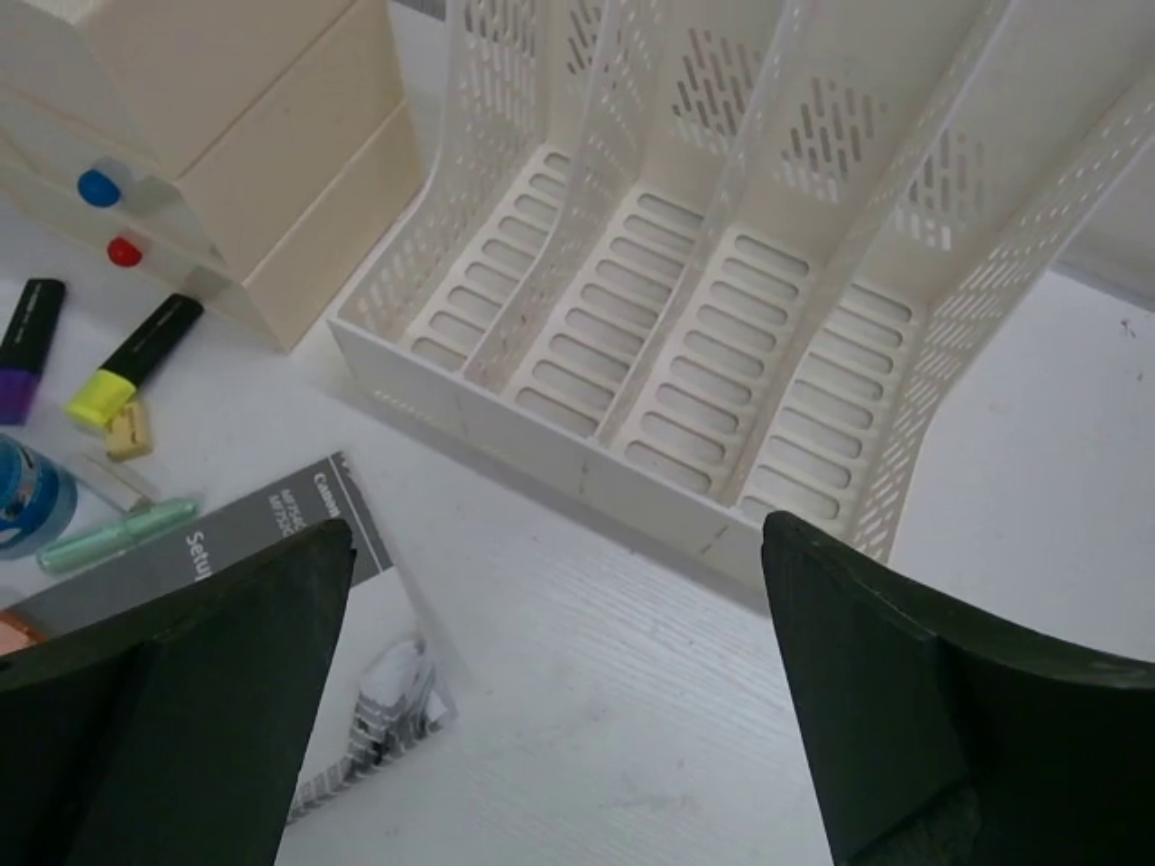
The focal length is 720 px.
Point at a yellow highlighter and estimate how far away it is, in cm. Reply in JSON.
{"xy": [134, 361], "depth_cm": 44.2}
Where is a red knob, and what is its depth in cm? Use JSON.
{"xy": [127, 253], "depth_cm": 44.7}
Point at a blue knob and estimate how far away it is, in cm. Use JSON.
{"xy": [98, 190], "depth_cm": 36.9}
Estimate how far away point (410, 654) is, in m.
0.374
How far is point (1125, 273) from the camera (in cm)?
53.8
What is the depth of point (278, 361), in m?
0.473
